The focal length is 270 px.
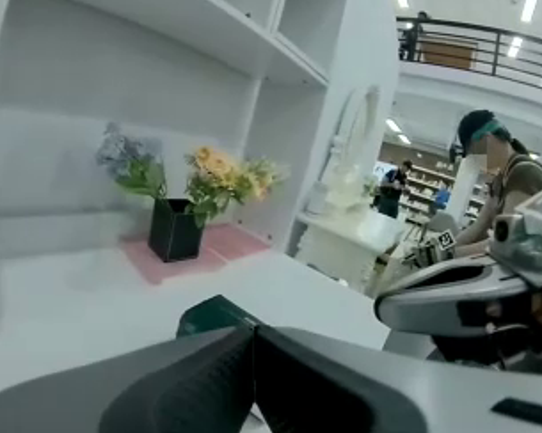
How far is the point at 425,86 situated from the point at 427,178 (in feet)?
6.22

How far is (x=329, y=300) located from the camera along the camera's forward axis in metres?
0.62

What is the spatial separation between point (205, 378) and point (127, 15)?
620 mm

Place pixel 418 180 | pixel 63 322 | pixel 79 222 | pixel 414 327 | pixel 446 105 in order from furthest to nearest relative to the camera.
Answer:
pixel 418 180 → pixel 446 105 → pixel 79 222 → pixel 63 322 → pixel 414 327

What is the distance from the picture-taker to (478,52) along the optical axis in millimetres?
3244

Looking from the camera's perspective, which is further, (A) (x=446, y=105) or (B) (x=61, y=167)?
(A) (x=446, y=105)

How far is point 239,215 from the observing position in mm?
907

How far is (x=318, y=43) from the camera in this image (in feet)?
2.20

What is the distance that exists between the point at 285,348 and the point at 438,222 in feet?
13.15

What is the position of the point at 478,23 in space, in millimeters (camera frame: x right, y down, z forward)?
(3878, -3454, 3565)

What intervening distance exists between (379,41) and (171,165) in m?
1.71

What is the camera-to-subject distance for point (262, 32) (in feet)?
1.40

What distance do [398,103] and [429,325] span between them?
5.39 meters

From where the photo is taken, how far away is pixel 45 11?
306 mm

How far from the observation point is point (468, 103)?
3274mm

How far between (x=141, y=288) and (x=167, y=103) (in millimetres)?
435

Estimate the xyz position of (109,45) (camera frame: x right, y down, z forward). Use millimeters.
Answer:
(-326, -349, 430)

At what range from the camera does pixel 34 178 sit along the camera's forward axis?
1.348 ft

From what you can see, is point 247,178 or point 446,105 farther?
point 446,105

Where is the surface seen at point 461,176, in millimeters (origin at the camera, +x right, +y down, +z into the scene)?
(2752, -550, 3437)

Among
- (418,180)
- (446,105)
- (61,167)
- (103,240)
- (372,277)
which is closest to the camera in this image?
(61,167)

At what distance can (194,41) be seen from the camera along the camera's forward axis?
1.760ft

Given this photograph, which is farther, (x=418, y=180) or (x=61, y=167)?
(x=418, y=180)
